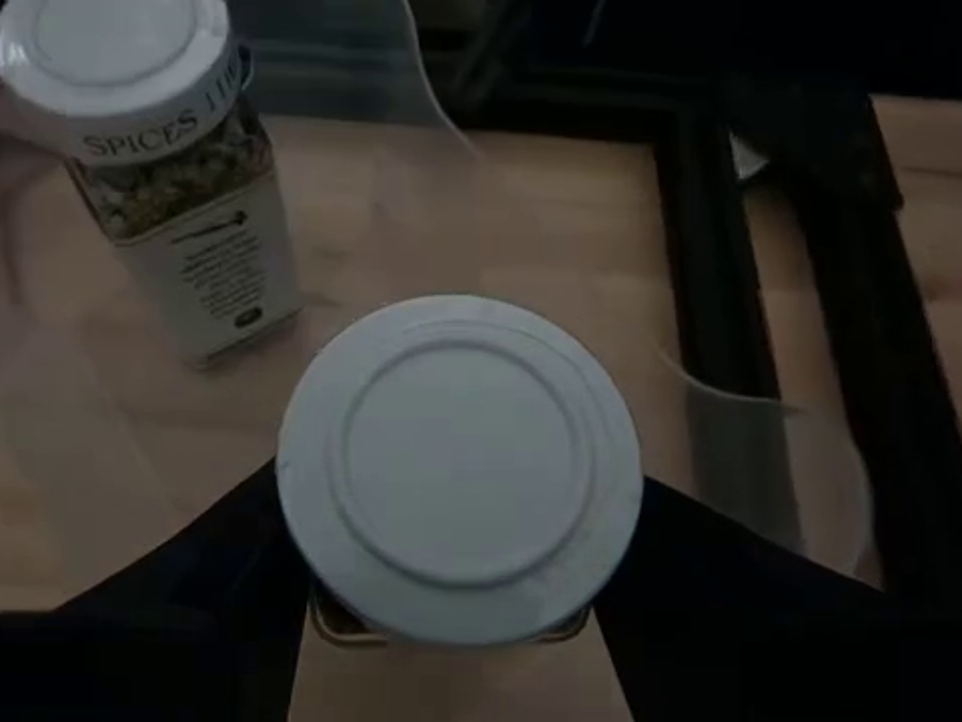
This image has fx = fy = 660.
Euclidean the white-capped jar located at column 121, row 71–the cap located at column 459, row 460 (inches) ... 3.9
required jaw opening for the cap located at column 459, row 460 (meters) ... 0.045
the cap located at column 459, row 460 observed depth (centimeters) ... 7.9
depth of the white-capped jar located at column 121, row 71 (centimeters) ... 12.3
